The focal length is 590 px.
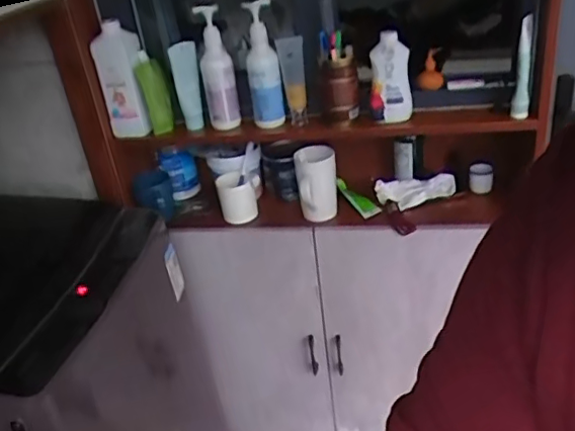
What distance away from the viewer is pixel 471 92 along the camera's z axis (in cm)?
118.4

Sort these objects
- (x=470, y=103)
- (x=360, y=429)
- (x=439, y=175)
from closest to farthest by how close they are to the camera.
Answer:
(x=470, y=103), (x=439, y=175), (x=360, y=429)

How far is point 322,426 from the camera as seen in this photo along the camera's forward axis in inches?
59.55

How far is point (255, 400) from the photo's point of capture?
56.16 inches

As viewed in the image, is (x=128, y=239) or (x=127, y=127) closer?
(x=128, y=239)

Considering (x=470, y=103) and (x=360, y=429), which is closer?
(x=470, y=103)

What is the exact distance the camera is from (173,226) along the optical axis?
1.30m

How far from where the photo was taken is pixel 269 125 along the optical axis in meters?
1.23

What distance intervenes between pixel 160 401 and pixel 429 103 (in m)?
0.99

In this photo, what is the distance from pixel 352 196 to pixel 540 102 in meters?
0.43

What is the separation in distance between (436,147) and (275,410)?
74.8 centimetres

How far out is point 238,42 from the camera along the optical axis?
1301 mm

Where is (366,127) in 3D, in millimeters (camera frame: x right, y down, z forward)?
(161, -178, 1191)

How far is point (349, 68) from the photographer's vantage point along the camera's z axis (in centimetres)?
117.6

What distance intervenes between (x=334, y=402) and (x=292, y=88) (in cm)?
79.0

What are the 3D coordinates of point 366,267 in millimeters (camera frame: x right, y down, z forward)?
(169, 111, 1247)

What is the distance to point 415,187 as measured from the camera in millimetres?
1314

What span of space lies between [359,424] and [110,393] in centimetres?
62.4

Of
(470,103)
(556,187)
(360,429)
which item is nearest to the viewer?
(556,187)

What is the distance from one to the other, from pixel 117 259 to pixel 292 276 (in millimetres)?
371

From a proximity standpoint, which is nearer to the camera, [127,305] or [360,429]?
[127,305]

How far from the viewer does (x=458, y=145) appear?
134.5 cm

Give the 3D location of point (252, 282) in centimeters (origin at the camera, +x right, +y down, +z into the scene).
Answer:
(-7.6, 14.6, 127.0)
